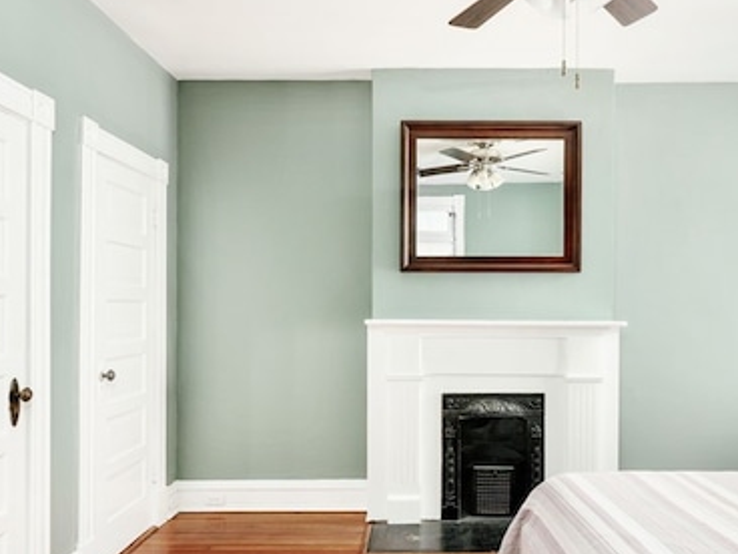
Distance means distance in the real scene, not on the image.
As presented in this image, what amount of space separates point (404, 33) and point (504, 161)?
0.92 meters

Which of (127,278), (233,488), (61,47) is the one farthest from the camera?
(233,488)

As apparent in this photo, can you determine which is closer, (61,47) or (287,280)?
(61,47)

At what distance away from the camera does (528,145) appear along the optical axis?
13.0 feet

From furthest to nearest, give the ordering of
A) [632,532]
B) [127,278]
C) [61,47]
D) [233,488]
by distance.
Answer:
1. [233,488]
2. [127,278]
3. [61,47]
4. [632,532]

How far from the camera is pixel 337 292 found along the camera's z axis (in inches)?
170

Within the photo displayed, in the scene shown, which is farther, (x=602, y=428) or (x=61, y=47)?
(x=602, y=428)

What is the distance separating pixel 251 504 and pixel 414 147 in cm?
236

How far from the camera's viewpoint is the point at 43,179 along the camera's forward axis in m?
2.81

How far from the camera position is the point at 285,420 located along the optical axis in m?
4.33

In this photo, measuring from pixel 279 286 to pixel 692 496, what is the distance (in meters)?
2.83

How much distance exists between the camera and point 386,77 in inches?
160

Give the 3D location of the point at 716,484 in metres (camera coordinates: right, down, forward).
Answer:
(1.22, 0.73, 2.25)

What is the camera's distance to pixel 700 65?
3741 mm

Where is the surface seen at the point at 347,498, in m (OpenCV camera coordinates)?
(-0.12, 1.36, 4.25)

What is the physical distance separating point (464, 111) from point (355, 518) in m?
2.46

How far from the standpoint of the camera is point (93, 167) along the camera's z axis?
3.25 m

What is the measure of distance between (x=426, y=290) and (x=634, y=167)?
1.49 meters

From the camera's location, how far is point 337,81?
4.36m

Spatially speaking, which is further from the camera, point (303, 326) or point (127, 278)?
point (303, 326)

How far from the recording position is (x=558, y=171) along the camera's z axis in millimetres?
3939

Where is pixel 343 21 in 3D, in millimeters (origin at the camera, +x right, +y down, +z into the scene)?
(-104, -1212, 3405)

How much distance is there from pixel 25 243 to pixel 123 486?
1.49 meters
